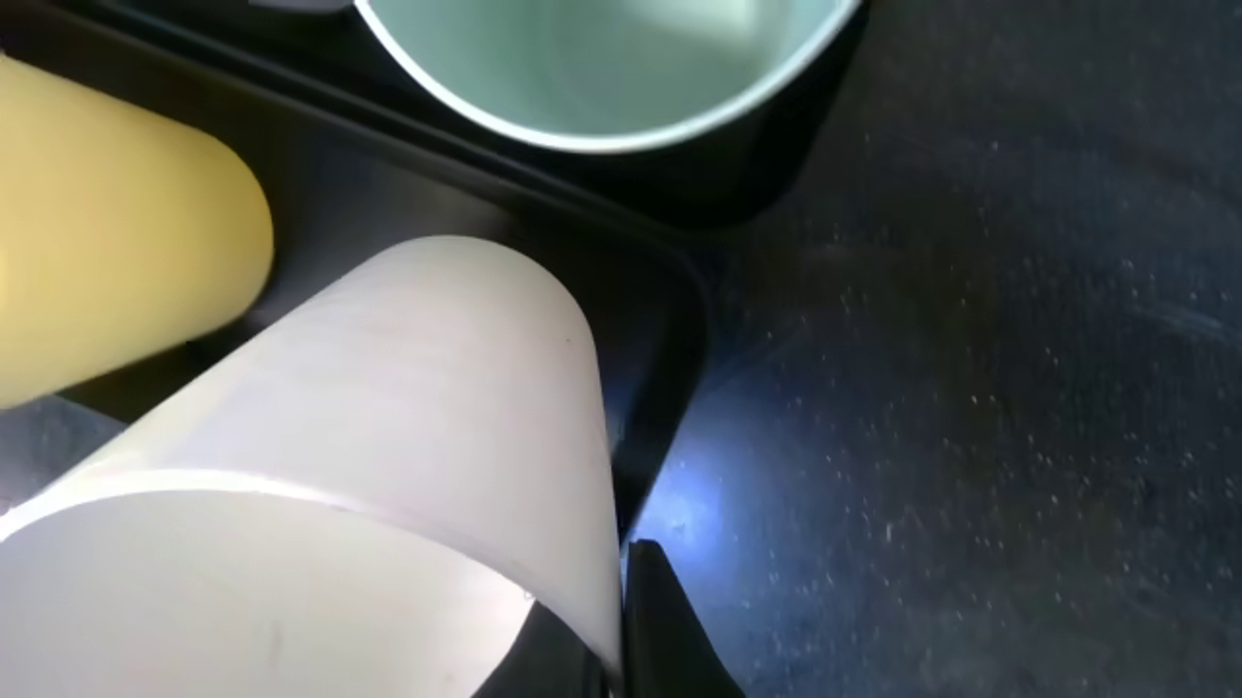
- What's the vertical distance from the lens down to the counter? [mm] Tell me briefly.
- It's 165 millimeters up.
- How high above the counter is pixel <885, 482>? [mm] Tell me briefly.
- It's 0 millimeters up.
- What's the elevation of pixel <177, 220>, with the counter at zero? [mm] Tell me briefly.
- Its height is 39 millimeters.
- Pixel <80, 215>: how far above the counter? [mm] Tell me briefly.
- It's 64 millimeters up.
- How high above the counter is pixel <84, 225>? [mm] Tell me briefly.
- Its height is 63 millimeters.
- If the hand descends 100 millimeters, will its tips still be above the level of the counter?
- Nope
